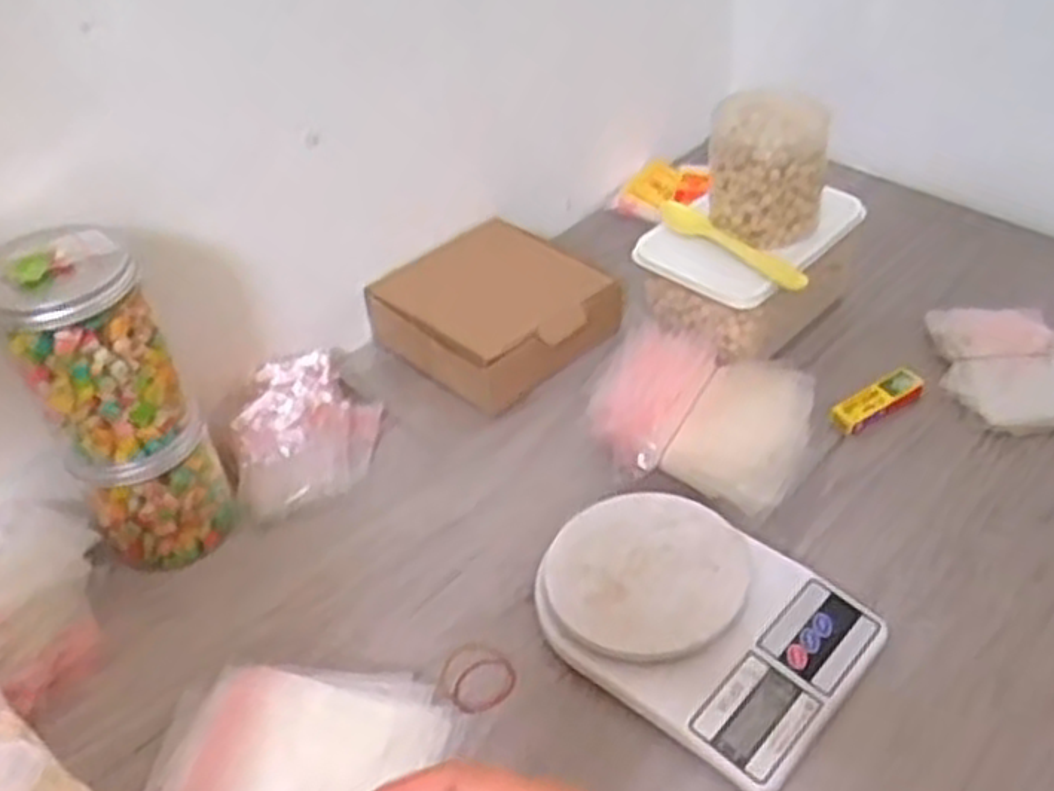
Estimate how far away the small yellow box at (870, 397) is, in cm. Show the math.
Edge pixels: (832, 425), (921, 377)
Real size ≈ 8.3 cm
Apparent size = √((921 − 832)² + (425 − 377)²) = 101 px
Focal length ≈ 1040 px
Depth = focal length × real size / apparent size = 1040 × 8.3 / 101 = 85.5 cm
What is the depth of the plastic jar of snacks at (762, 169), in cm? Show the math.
Edge pixels: (769, 89), (769, 251)
Real size ≈ 13.5 cm
Apparent size = 251 − 89 = 162 px
Depth = focal length × real size / apparent size = 1040 × 13.5 / 162 = 86.7 cm
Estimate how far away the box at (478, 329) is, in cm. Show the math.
Edge pixels: (364, 295), (623, 305)
Real size ≈ 22.9 cm
Apparent size = √((623 − 364)² + (305 − 295)²) = 259 px
Depth = focal length × real size / apparent size = 1040 × 22.9 / 259 = 92.0 cm
